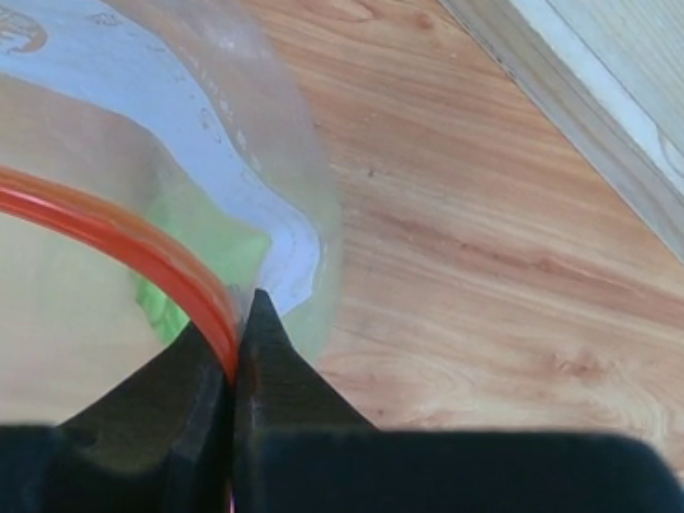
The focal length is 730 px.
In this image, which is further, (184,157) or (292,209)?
(292,209)

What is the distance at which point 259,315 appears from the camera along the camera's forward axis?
0.12 m

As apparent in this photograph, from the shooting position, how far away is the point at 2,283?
1.119 feet

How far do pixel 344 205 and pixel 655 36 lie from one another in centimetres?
21.8

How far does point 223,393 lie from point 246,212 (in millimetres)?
273

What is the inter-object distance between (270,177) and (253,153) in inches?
0.61

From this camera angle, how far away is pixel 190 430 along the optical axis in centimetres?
7.7

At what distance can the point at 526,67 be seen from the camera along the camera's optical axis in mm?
397

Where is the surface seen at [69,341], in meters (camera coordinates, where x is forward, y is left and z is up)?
(0.356, 0.137, -0.043)

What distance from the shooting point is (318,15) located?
0.38 m

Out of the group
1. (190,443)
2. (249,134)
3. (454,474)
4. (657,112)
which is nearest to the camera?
(454,474)

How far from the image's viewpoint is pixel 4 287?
13.45 inches

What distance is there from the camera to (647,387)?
47.8 centimetres

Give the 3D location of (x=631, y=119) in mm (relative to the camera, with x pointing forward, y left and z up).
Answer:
(387, -149, 71)

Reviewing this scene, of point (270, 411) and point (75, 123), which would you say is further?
point (75, 123)

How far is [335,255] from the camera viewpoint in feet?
1.30

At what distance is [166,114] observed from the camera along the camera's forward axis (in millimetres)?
345

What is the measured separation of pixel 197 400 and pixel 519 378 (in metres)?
0.38

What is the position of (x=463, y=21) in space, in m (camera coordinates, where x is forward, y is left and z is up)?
(0.398, -0.067, 0.130)

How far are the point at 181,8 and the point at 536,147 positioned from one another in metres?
0.22

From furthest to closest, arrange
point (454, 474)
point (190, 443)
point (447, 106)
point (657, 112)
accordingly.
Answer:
point (657, 112), point (447, 106), point (190, 443), point (454, 474)
